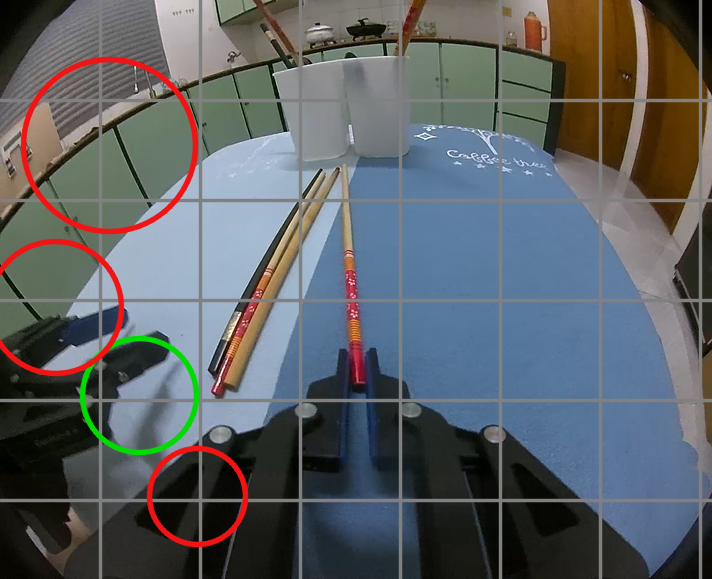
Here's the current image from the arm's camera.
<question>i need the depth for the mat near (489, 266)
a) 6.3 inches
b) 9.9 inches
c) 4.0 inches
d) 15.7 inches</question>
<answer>a</answer>
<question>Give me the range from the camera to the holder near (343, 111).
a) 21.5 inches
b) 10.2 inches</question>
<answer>b</answer>
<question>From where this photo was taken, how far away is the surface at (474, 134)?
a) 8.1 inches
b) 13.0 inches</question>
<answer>b</answer>
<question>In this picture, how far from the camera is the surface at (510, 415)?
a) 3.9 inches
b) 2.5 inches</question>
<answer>a</answer>
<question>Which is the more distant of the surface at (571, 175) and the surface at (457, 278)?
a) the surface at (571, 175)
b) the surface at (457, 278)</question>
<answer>a</answer>
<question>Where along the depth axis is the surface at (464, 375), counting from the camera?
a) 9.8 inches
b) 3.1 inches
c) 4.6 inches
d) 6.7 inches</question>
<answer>c</answer>
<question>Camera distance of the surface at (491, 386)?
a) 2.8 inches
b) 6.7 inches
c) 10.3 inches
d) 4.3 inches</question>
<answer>d</answer>
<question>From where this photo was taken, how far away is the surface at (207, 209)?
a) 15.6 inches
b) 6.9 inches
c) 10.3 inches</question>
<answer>c</answer>
